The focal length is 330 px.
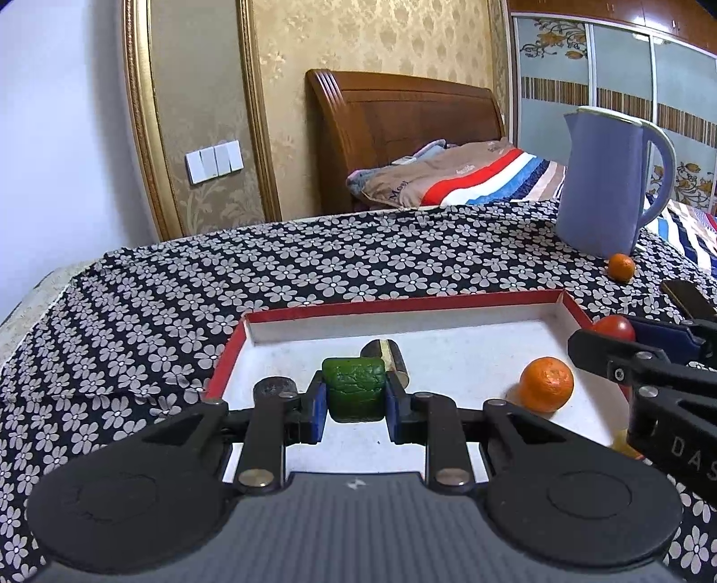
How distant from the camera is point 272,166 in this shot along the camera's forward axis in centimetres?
101.5

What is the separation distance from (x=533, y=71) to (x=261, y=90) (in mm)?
3177

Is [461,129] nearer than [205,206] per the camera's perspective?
No

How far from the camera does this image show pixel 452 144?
5.366 feet

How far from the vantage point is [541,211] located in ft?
1.925

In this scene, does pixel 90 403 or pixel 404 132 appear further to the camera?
pixel 404 132

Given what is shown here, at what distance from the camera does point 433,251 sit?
460 mm

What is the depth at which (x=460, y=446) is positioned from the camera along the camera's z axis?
7.1 cm

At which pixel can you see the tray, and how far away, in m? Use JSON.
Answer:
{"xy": [403, 305], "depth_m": 0.301}

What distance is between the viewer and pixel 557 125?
2.624 metres

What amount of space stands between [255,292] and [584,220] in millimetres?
501

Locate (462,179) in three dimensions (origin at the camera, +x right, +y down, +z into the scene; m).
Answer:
(0.393, -0.436, 1.137)

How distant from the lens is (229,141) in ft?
2.863

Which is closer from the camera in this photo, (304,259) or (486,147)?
(304,259)

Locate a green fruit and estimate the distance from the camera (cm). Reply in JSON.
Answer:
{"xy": [354, 388], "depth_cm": 13.5}

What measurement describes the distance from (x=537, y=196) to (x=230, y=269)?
4.605 ft

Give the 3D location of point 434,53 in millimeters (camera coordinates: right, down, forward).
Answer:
(457, -1417, 1526)

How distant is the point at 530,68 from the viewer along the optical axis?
2.515m

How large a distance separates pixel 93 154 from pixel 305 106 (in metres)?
0.751
